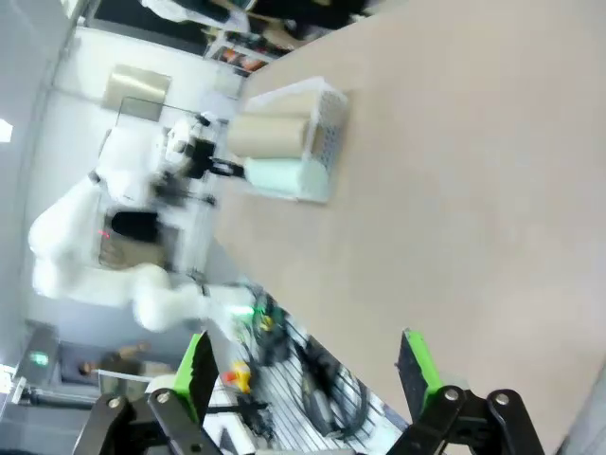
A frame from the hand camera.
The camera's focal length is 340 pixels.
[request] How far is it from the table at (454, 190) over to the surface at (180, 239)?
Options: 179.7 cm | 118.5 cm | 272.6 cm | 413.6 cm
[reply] 413.6 cm
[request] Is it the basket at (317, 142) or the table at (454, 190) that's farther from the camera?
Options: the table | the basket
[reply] the basket
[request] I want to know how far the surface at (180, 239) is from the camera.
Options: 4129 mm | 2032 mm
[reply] 4129 mm
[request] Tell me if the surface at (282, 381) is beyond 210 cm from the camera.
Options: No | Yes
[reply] No
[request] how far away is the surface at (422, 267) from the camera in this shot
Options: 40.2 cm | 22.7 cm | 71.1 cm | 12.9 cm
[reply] 40.2 cm
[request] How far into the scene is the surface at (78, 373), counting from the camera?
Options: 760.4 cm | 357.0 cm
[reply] 357.0 cm
